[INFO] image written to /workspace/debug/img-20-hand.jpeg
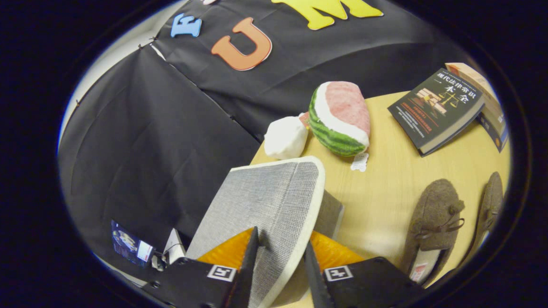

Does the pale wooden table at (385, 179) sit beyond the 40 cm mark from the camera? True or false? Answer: false
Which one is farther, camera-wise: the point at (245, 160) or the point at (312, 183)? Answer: the point at (245, 160)
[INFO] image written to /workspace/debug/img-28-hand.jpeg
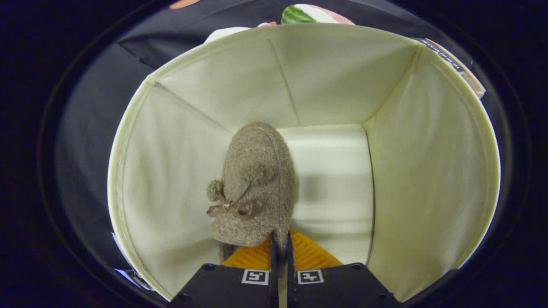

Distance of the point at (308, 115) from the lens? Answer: 16.1 cm
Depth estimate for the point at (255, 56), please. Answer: 7.9 cm
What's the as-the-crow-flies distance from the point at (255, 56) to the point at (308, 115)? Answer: 10.0 cm
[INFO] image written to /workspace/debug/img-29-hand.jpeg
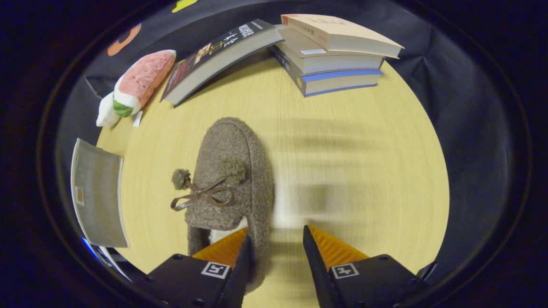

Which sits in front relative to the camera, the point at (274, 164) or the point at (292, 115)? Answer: the point at (274, 164)
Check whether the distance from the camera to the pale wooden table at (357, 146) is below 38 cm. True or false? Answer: true
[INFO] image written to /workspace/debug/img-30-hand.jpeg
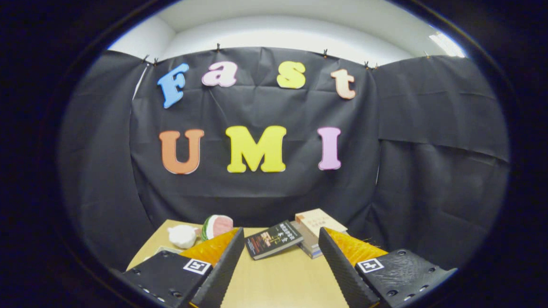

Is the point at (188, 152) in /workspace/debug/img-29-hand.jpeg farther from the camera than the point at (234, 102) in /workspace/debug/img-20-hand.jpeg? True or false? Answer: false
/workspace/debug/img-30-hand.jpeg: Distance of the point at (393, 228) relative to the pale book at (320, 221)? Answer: 63.2 cm
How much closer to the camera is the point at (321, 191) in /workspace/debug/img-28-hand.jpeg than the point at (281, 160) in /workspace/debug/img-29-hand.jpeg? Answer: 3.0 cm
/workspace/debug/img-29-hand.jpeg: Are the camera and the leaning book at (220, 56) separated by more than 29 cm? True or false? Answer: false
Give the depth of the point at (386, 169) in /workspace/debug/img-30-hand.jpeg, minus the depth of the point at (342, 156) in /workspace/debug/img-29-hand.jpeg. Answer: 68.7 cm
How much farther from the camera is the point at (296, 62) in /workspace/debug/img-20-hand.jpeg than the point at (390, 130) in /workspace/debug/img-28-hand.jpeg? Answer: 41.4 cm
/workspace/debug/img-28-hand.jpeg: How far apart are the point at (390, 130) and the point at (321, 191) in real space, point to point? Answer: 10.8 cm
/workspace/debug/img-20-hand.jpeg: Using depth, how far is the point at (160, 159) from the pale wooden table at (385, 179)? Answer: 103.9 cm
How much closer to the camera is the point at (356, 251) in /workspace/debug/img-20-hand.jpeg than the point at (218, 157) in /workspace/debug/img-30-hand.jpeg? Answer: 70.1 cm
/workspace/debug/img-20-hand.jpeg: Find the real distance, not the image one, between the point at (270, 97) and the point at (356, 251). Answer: 79.1 cm
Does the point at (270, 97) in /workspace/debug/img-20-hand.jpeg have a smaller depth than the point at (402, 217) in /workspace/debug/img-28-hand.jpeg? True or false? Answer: false
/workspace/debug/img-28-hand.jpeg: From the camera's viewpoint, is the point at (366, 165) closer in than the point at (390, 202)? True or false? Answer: false
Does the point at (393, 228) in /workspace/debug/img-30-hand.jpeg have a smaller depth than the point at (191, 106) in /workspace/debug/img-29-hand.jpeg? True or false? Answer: false
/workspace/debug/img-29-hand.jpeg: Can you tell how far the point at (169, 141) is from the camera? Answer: 23.3 cm
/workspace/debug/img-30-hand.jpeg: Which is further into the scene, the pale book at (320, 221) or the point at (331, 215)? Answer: the point at (331, 215)
